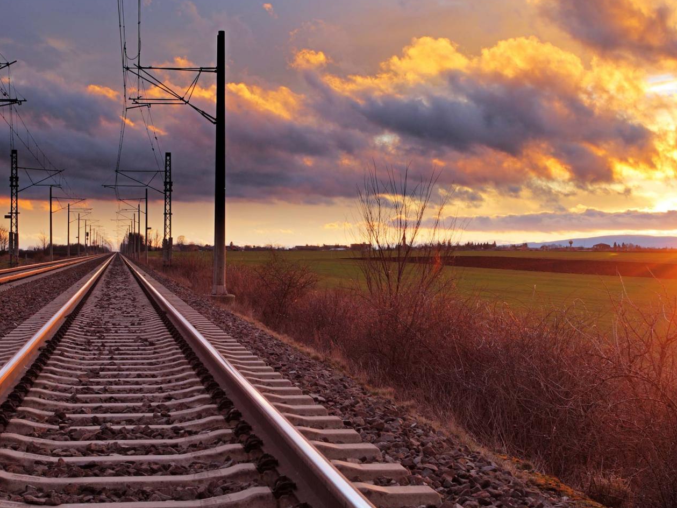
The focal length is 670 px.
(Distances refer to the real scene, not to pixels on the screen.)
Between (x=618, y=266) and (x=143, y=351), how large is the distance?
173 ft

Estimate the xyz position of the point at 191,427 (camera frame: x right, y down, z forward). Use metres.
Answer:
(-1.17, 1.38, 5.34)

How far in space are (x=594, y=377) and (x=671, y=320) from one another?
41.1 inches

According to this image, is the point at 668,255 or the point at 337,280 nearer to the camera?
the point at 337,280

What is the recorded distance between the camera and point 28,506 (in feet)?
11.8

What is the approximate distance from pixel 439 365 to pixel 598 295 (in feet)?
82.0

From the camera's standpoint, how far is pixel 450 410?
743cm

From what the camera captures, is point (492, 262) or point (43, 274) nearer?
point (43, 274)

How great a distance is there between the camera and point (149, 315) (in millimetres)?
14964

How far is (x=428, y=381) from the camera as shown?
29.9ft

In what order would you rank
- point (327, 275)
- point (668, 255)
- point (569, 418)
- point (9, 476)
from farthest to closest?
point (668, 255), point (327, 275), point (569, 418), point (9, 476)

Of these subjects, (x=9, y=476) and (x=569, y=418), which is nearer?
(x=9, y=476)

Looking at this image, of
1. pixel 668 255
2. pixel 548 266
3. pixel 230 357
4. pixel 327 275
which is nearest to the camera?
pixel 230 357

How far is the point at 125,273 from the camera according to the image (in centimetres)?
4471

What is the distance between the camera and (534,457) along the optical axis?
243 inches

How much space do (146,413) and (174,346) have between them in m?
4.04

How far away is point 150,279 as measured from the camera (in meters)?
33.4

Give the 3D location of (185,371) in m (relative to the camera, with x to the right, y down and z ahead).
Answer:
(-1.79, 1.38, 7.86)

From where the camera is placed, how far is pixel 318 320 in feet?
52.7

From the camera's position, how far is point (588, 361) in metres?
7.65

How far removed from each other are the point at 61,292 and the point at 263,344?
14.4m

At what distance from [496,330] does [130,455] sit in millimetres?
5893

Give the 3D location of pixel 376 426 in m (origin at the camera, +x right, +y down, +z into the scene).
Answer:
(0.32, 1.48, 5.73)
